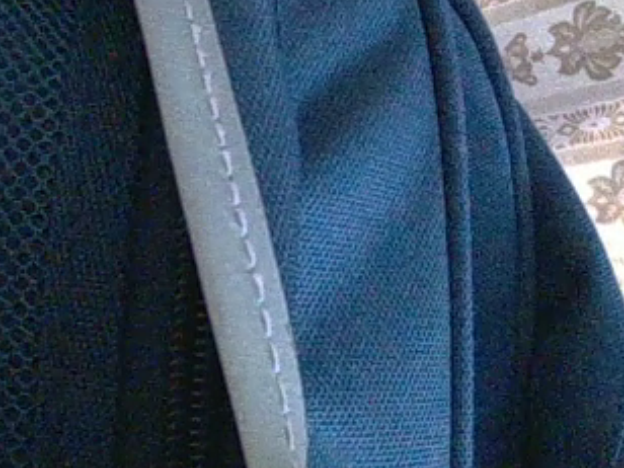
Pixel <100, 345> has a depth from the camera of 9.0 cm.
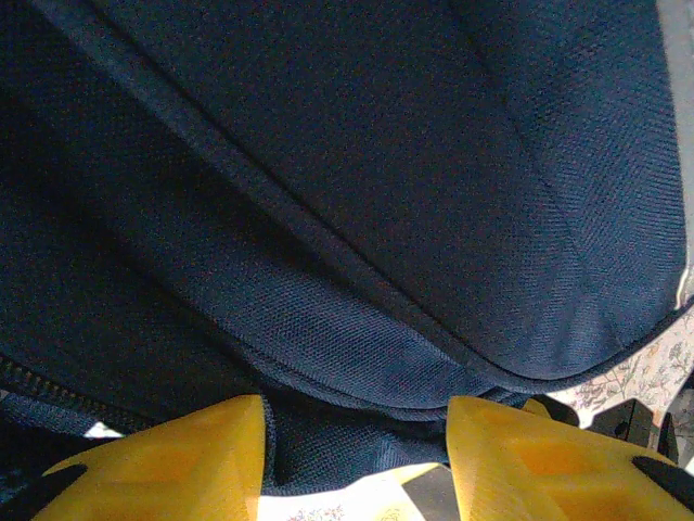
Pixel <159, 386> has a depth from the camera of 8.2 cm.
